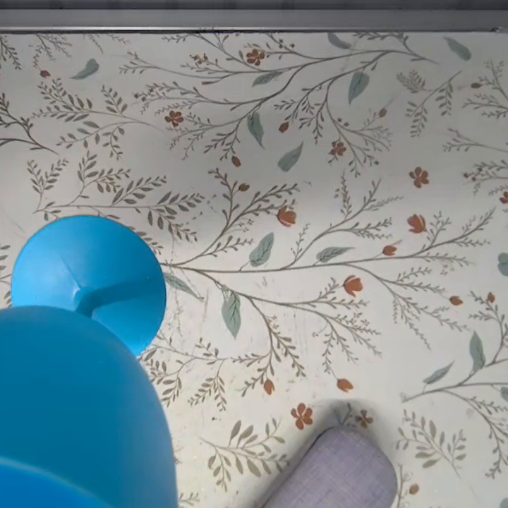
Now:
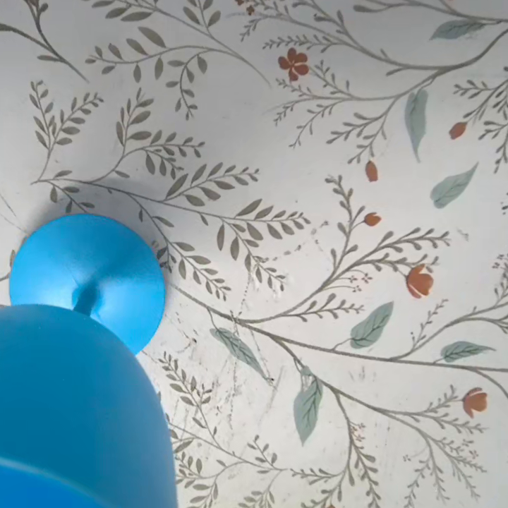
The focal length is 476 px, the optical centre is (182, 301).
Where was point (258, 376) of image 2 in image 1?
[193, 297]
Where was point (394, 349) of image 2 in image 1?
[282, 262]
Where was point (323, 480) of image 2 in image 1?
[256, 361]
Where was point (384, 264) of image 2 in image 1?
[259, 211]
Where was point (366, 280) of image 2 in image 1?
[250, 223]
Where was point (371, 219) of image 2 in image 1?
[243, 187]
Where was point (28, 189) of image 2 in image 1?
[31, 217]
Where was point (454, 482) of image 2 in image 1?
[358, 346]
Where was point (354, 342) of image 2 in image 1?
[253, 263]
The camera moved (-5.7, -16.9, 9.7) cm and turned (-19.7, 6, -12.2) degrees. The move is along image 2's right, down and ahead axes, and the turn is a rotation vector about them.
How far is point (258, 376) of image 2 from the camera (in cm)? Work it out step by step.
Match in image 1: (193, 297)
Lens distortion: small
Without the rotation = (193, 297) rotated by (19.7, -6, 12.2) degrees = (161, 124)
Shift in y = 124 - 376 = -252 px
Pixels from centre = 124 - 301 = -177 px
Depth = (focal length · move down - pixels from centre · move ahead) / shift = (476 · (-16.9) - (-177) · 9.7) / (-252) = (-8044.4 - (-1716.9)) / (-252) = -6327.5 / (-252) = 25.1 cm
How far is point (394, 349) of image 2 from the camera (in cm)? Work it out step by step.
Match in image 1: (282, 262)
Lens distortion: small
Without the rotation = (282, 262) rotated by (19.7, -6, 12.2) degrees = (262, 108)
Shift in y = 108 - 349 = -241 px
Pixels from centre = 108 - 301 = -193 px
Depth = (focal length · move down - pixels from centre · move ahead) / shift = (476 · (-16.9) - (-193) · 9.7) / (-241) = (-8044.4 - (-1872.1)) / (-241) = -6172.3 / (-241) = 25.6 cm
